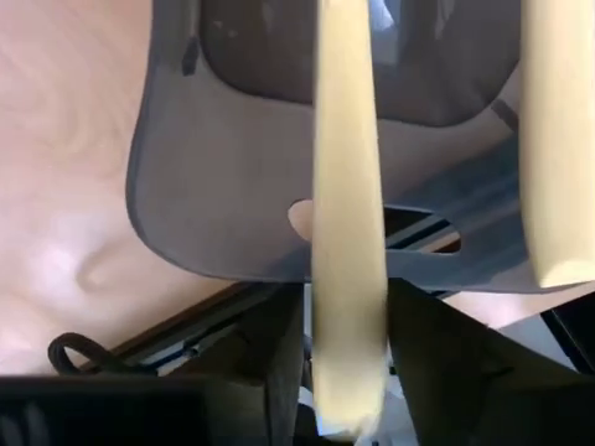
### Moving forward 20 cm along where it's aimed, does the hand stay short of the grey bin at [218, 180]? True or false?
false

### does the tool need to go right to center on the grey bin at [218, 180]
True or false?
false

